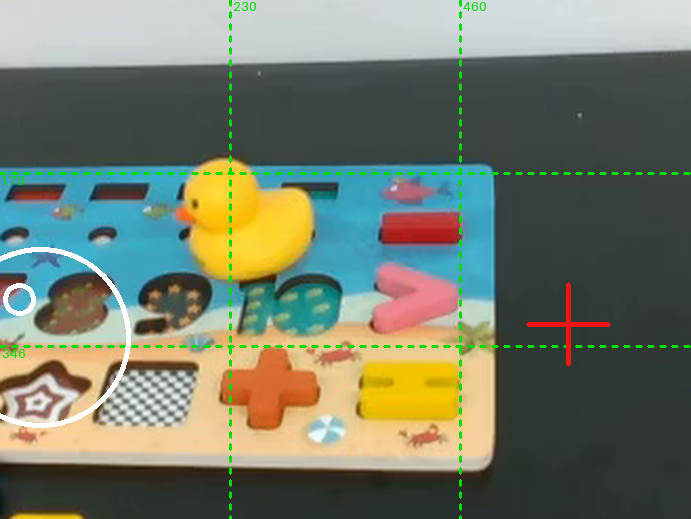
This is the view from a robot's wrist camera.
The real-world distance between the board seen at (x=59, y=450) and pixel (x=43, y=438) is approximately 8 millimeters.
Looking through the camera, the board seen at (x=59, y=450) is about 387 millimeters away.
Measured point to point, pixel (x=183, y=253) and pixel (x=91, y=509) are 129 millimeters apart.
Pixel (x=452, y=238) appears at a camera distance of 465 millimeters.
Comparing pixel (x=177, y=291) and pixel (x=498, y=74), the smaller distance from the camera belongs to pixel (x=177, y=291).
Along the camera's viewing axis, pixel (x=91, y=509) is 366 millimeters out.
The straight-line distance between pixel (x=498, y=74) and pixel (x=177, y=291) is 207 millimeters.
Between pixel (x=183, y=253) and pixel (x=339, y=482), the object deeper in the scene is pixel (x=183, y=253).
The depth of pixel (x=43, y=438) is 391 millimeters.
